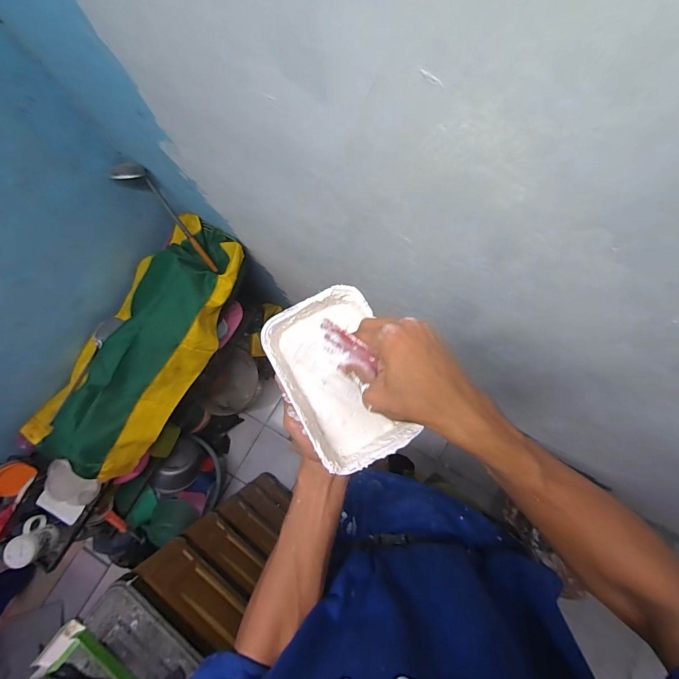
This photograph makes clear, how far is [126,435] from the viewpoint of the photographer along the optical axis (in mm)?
1091

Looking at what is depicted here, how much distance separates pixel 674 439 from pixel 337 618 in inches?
29.38

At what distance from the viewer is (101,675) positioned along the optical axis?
638 millimetres

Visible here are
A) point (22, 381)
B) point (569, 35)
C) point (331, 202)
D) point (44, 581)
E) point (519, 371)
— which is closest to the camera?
point (569, 35)

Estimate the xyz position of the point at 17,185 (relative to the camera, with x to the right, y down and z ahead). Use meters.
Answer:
(-0.677, -0.330, 0.740)

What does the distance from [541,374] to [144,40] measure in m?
0.89

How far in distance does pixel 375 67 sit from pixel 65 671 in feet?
3.25

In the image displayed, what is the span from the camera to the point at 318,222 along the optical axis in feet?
2.16

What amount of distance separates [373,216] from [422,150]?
0.559 feet

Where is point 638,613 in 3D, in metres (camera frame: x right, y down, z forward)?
(0.230, 0.208, 0.270)

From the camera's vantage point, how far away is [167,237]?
1094mm

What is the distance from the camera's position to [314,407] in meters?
0.39

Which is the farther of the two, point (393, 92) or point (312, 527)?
point (312, 527)

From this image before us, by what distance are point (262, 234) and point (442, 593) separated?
80.3 centimetres

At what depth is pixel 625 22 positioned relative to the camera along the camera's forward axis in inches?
7.21

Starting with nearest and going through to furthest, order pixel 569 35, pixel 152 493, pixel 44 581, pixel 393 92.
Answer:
1. pixel 569 35
2. pixel 393 92
3. pixel 152 493
4. pixel 44 581

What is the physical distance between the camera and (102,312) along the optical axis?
108.9cm

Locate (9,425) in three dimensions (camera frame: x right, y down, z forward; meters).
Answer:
(-0.924, 0.236, 1.018)

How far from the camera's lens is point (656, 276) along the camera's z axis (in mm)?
345

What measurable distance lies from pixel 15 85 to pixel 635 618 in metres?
1.11

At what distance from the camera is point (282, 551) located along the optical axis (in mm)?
381

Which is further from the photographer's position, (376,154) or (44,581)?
(44,581)
